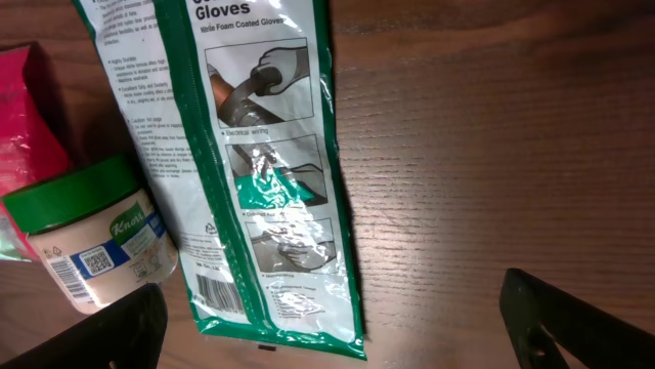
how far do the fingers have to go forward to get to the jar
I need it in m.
0.086 m.
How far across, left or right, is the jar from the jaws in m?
0.133 m to the left.
